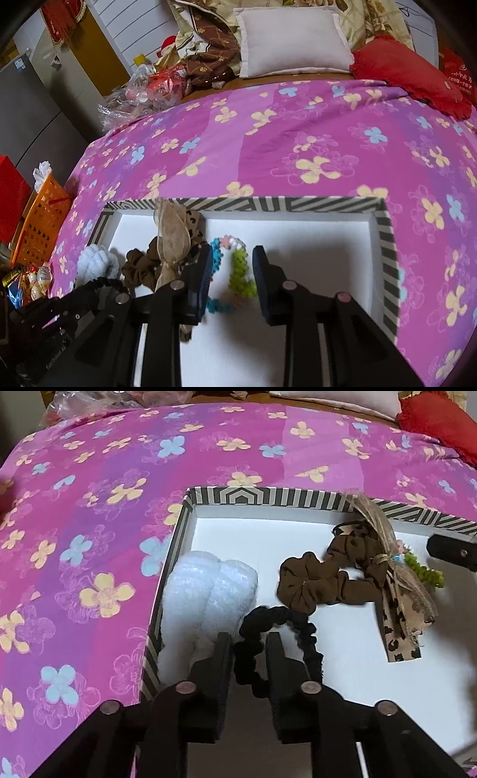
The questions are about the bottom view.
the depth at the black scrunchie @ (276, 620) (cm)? Around 15 centimeters.
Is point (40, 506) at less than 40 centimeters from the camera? Yes
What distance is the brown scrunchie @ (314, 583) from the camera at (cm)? Approximately 16 centimeters.
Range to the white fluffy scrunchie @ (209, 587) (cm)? The depth is 14 centimeters.
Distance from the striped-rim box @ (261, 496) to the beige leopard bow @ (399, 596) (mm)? It's about 131 millimeters.
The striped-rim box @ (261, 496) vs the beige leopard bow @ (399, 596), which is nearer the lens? Closer: the beige leopard bow
